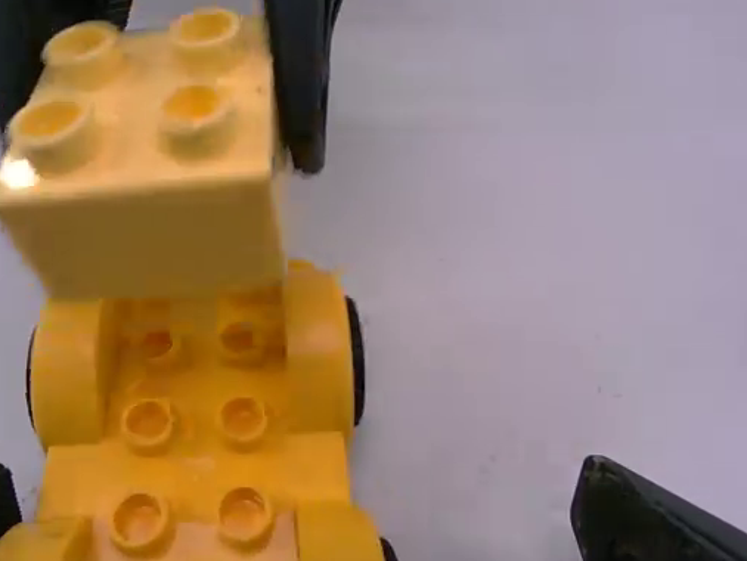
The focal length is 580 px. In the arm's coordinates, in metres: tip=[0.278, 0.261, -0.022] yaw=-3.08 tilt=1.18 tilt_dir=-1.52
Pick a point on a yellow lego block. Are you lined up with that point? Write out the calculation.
Yellow lego block: at (132, 189)
Spot straight below the gripper: (293, 493)
Gap right in the picture ≈ -0.018 m
Gap up in the picture ≈ 0.011 m
Picture right, in the arm's axes = (cos(yaw), sin(yaw)) = (cos(-3.08), sin(-3.08)) = (-0.998, -0.062)
Picture up, in the arm's axes = (-sin(yaw), cos(yaw)) = (0.062, -0.998)
Move = gap right × picture right + gap up × picture up = -0.018 × (-0.998, -0.062) + 0.011 × (0.062, -0.998) = (0.019, -0.010) m
Target = tip + move = (0.278, 0.261) + (0.019, -0.010) = (0.297, 0.251) m
Length of the move = √(0.019² + (-0.010)²) = 0.021 m
Lined up (within 0.02 m)? 0.021 ≥ 0.02, so no
